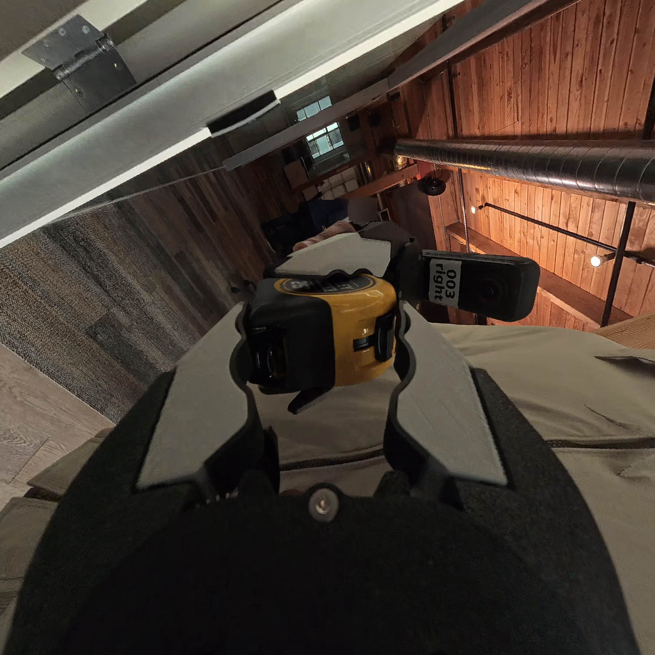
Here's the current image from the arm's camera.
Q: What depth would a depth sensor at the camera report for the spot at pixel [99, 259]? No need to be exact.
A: 1.5m
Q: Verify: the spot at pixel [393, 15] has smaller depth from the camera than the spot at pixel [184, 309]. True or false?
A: true
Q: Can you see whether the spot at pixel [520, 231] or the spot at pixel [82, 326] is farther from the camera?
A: the spot at pixel [520, 231]
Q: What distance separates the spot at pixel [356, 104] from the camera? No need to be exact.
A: 3.6m
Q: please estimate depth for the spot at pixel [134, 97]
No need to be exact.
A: 0.5m
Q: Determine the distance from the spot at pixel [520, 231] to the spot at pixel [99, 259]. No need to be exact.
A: 4.6m
